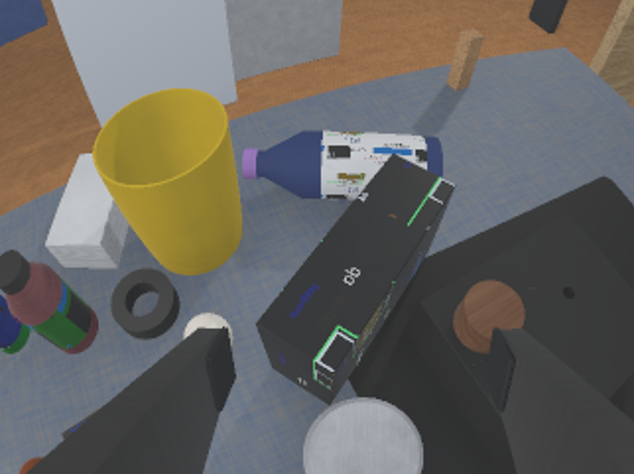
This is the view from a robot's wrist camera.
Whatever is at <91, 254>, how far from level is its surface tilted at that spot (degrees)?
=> around 89 degrees
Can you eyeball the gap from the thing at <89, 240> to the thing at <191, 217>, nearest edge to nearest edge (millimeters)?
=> around 26 millimeters
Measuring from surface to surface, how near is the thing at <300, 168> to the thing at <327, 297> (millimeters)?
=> around 13 millimeters
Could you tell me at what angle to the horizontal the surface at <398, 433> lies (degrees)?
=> around 1 degree
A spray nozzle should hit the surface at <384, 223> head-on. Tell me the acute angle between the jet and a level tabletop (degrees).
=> around 90 degrees
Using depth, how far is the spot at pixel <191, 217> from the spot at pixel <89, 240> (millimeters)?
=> around 123 millimeters
